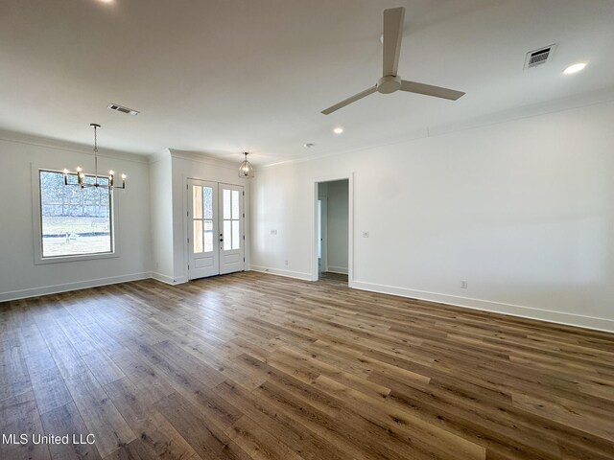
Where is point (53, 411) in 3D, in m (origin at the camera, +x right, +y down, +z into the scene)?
(-1.89, 1.35, 1.86)

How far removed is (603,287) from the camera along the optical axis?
313cm

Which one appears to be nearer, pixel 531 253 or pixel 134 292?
pixel 531 253

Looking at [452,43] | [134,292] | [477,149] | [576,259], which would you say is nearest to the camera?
[452,43]

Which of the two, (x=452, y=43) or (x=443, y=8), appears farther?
(x=452, y=43)

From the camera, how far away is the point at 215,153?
575 cm

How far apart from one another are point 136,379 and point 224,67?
3032 millimetres

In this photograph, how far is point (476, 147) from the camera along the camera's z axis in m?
3.88

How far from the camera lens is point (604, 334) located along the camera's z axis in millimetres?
3029

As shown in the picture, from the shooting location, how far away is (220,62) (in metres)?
2.39

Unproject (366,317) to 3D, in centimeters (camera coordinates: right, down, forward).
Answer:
(85, 127, 361)

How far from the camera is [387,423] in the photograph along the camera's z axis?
5.70 feet

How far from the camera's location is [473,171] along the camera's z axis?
392 cm

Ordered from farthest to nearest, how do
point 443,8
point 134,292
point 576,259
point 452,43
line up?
point 134,292 > point 576,259 > point 452,43 > point 443,8

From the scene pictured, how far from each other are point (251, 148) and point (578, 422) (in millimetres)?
5529

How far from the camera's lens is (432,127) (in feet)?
13.6

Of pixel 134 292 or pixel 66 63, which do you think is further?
pixel 134 292

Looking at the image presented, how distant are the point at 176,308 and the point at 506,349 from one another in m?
4.47

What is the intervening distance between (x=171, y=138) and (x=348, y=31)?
3.90 metres

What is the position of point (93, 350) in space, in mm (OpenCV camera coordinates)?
(-2334, 1316, 2732)

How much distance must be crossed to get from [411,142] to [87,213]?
6634 millimetres

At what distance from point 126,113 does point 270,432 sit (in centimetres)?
422

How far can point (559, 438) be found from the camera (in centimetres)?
162
